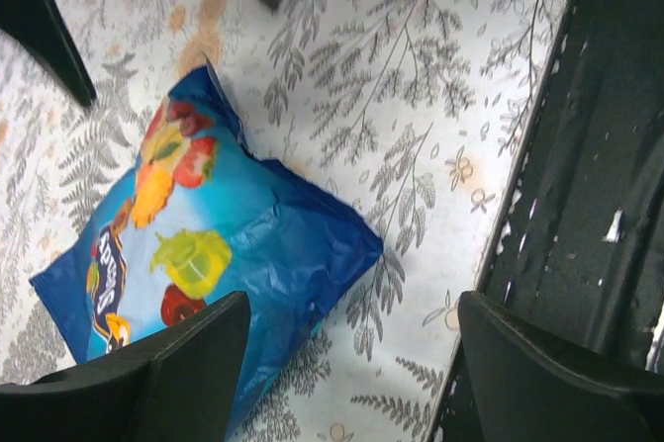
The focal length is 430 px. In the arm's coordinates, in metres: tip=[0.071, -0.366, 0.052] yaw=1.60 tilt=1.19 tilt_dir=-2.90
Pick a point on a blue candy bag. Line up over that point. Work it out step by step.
Blue candy bag: at (210, 224)
Spot straight below the gripper: (402, 308)
Error right in the picture ~ -0.076 m
Error up in the picture ~ 0.037 m
Picture right, in the arm's axes = (cos(yaw), sin(yaw)) = (cos(1.60), sin(1.60)) = (-0.029, 1.000)
Picture up, in the arm's axes = (-sin(yaw), cos(yaw)) = (-1.000, -0.029)
Move = error right * picture right + error up * picture up = -0.076 * (-0.029, 1.000) + 0.037 * (-1.000, -0.029) = (-0.035, -0.077) m
Goal = tip + move = (0.071, -0.366) + (-0.035, -0.077) = (0.036, -0.443) m
Distance to move = sqrt((-0.035)**2 + (-0.077)**2) = 0.085 m
Already lined up (within 0.02 m)? 0.085 >= 0.02, so no
